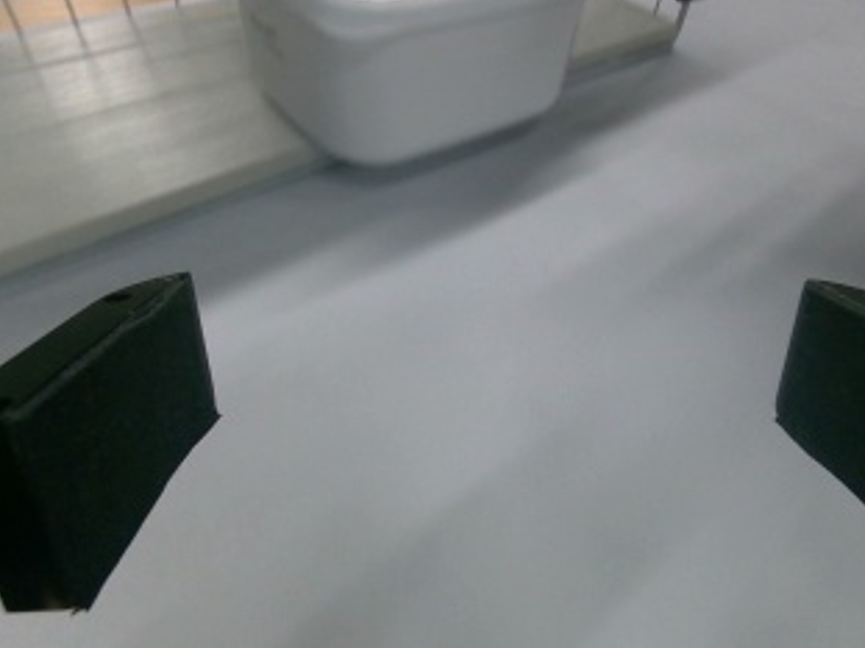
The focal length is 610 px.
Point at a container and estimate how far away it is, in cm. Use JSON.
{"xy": [407, 51], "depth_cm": 20.3}
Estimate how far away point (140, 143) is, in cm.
23.4
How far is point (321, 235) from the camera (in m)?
0.228
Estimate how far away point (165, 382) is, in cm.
8.2
